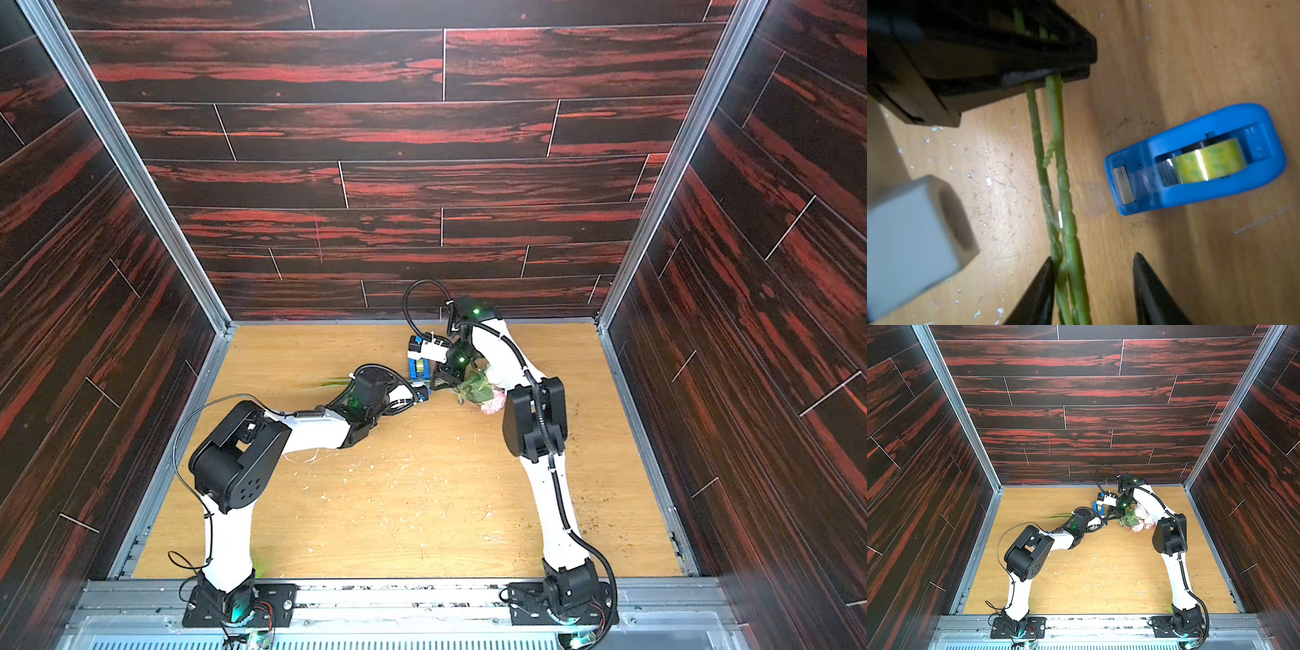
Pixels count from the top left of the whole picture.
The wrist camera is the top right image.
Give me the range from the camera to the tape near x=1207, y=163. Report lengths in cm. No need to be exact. 11 cm or so.
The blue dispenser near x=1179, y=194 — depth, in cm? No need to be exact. Close to 13 cm.
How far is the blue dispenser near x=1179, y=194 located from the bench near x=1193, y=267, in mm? That's roughly 76 mm.
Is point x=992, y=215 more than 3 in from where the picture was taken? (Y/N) Y
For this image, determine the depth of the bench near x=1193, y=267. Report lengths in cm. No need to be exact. About 16 cm.
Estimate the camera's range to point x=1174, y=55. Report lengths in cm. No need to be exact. That's 17 cm.
